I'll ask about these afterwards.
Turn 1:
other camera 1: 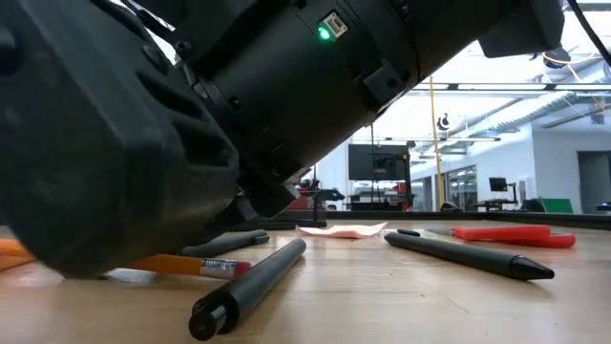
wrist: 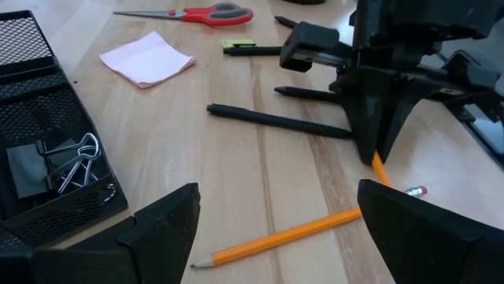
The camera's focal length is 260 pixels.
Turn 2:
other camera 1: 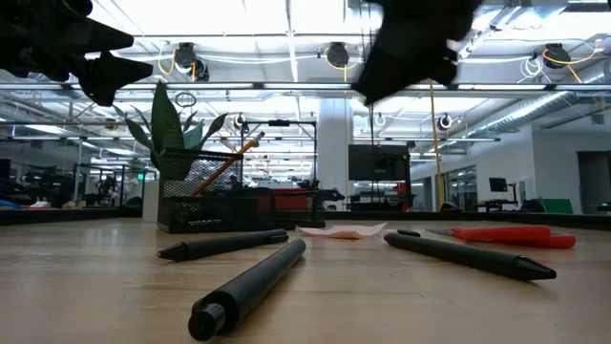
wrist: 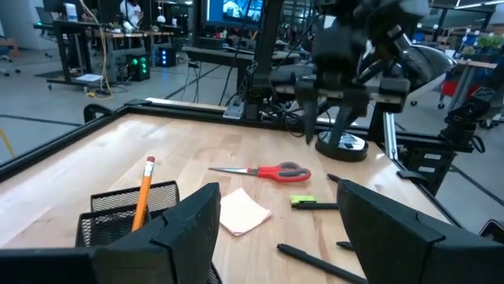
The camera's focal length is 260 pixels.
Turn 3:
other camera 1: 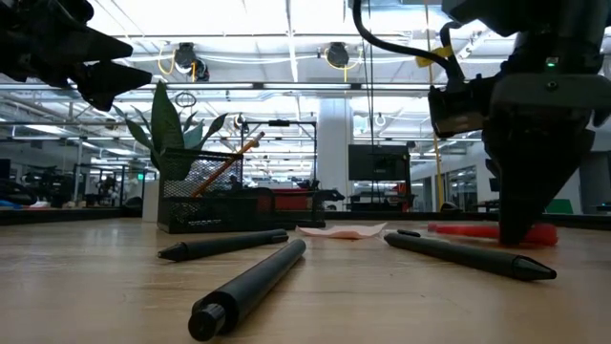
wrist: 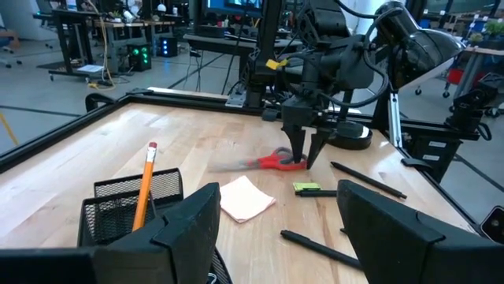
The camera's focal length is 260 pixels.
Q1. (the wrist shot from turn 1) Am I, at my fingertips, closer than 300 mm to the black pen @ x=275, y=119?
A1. yes

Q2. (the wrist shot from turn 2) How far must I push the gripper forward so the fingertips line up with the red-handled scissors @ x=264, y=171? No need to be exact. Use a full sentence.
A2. The forward distance from the fingertips along the approach axis to the red-handled scissors @ x=264, y=171 is 347 mm.

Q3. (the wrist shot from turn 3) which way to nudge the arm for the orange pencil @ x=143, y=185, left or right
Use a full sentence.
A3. With the gripper as reference, the orange pencil @ x=143, y=185 sits to the left.

